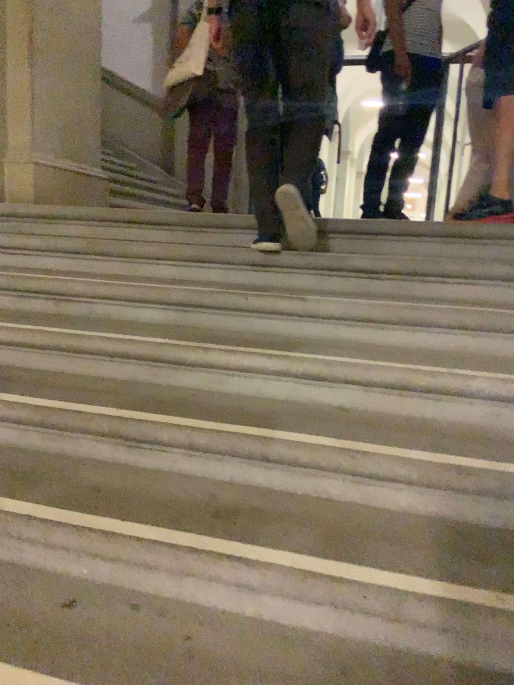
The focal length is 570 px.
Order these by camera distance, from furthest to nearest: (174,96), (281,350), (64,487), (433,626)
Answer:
(174,96) → (281,350) → (64,487) → (433,626)

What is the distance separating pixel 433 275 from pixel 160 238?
129 cm

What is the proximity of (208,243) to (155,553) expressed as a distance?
1668 mm

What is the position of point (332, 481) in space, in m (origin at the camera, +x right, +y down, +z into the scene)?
(0.20, 0.38, 1.48)

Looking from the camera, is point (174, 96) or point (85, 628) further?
point (174, 96)

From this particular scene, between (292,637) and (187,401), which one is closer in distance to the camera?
(292,637)

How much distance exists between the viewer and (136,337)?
2018 mm

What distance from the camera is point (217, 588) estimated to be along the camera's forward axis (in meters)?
1.28

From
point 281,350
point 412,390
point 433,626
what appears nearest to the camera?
point 433,626

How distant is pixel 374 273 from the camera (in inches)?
90.8

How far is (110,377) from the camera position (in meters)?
1.88

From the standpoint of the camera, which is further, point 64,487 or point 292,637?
point 64,487

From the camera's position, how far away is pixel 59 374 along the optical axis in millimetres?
1903

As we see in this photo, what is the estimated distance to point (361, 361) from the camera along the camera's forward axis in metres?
1.77

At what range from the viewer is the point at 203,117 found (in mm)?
3982

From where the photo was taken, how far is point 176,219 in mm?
2904

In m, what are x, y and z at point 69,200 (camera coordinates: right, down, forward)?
(-1.14, -0.82, 3.45)

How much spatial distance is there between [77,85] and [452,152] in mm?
2352

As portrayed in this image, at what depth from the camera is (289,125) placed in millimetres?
2285

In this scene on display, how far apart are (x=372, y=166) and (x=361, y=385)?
7.01 feet

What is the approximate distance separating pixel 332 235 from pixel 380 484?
1.34 metres

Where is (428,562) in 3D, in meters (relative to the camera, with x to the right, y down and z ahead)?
(0.37, 0.49, 1.21)

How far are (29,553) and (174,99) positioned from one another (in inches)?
130
